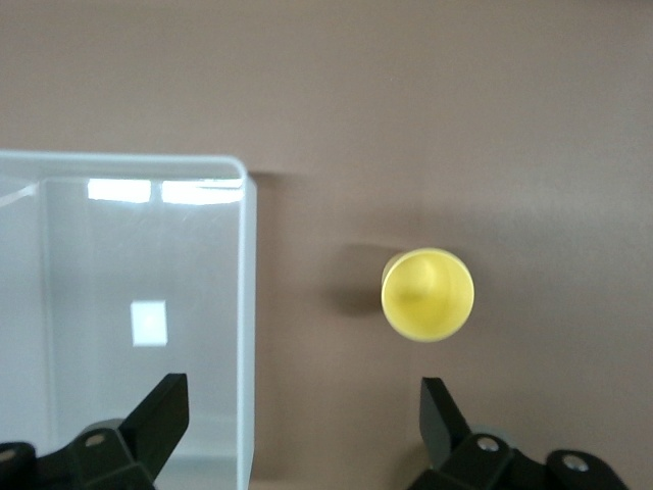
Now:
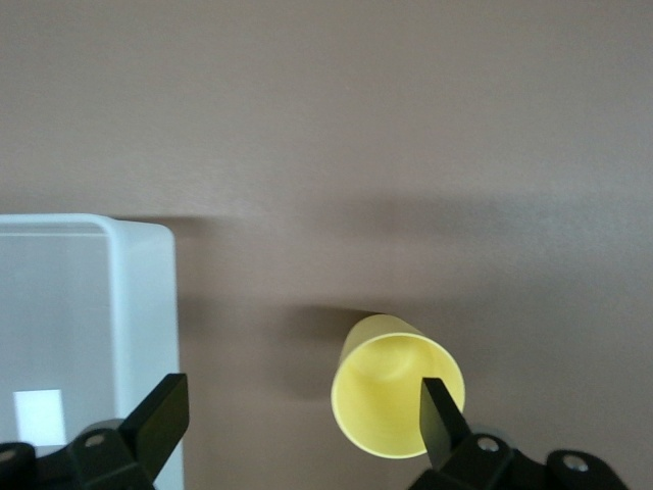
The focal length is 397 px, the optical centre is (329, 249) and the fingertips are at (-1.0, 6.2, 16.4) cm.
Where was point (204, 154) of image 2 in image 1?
[281, 125]
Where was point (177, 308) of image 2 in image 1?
[256, 245]
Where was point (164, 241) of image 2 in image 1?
[253, 189]
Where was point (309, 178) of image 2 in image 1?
[360, 148]
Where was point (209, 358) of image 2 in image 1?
[278, 286]
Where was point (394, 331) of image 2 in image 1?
[423, 250]
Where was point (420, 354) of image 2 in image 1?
[441, 273]
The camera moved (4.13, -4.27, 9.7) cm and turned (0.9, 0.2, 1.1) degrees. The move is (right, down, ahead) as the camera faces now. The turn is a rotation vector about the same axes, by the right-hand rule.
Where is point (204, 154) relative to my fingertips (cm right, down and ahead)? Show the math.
Match in image 1: (281, 125)
Lens distortion: small
Without the rotation = (281, 125) rotated by (-0.9, -0.2, -1.1) degrees = (278, 133)
Disparity in x = 278 - 204 = 74 px
Pixels from centre = 278 - 329 = -51 px
Depth = (focal length * move right - pixels from centre * move ahead) / disparity = (397 * 4.13 - (-51) * 9.7) / 74 = (1639.61 - (-494.7)) / 74 = 2134.31 / 74 = 28.8 cm
Right of the camera = (x - centre x) * depth / focal length = (204 - 329) * 28.8 / 397 = -9.1 cm
Down from the camera = (y - centre y) * depth / focal length = (154 - 249) * 28.8 / 397 = -6.9 cm
Offset = (right, down, depth) - fingertips = (-9.1, -6.9, 28.8) - (-1.0, 6.2, 16.4) = (-8.1, -13.1, 12.4) cm
Would closing now pinch that exact spot? no
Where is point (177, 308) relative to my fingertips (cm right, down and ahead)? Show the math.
Match in image 1: (256, 245)
Lens distortion: small
Without the rotation = (256, 245) rotated by (-0.9, -0.2, -1.1) degrees = (255, 253)
Disparity in x = 255 - 177 = 78 px
Pixels from centre = 255 - 329 = -74 px
Depth = (focal length * move right - pixels from centre * move ahead) / disparity = (397 * 4.13 - (-74) * 9.7) / 78 = (1639.61 - (-717.8)) / 78 = 2357.41 / 78 = 30.2 cm
Right of the camera = (x - centre x) * depth / focal length = (177 - 329) * 30.2 / 397 = -11.6 cm
Down from the camera = (y - centre y) * depth / focal length = (308 - 249) * 30.2 / 397 = 4.5 cm
Offset = (right, down, depth) - fingertips = (-11.6, 4.5, 30.2) - (-1.0, 6.2, 16.4) = (-10.6, -1.7, 13.8) cm
Would closing now pinch that exact spot? no
